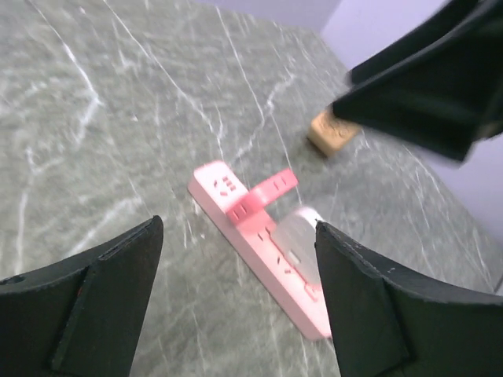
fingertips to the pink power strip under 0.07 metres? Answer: No
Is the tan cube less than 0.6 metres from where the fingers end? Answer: Yes
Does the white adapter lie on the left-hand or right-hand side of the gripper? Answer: Right
